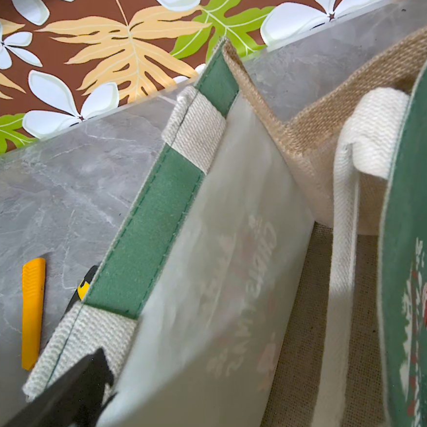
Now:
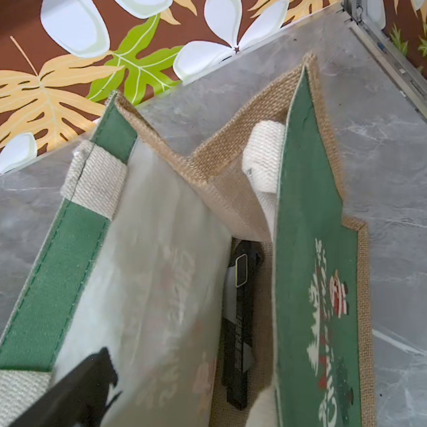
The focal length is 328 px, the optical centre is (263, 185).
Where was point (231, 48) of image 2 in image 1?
[325, 14]
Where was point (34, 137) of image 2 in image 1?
[117, 87]
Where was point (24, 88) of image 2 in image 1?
[113, 37]
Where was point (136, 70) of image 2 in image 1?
[223, 29]
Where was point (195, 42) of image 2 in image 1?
[288, 3]
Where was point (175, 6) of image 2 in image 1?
out of view
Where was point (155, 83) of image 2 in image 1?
[239, 46]
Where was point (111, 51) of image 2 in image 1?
[201, 6]
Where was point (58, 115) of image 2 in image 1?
[141, 69]
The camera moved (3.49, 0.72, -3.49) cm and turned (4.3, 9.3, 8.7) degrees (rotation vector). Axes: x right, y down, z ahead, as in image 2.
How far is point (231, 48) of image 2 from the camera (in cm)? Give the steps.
Same point in image 1: (325, 14)
Lens distortion: small, but non-square pixels can throw off triangulation
Depth by eye ≈ 59.5 cm
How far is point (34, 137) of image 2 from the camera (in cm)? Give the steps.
Same point in image 1: (117, 87)
Lens distortion: small, but non-square pixels can throw off triangulation
Depth by eye ≈ 59.4 cm
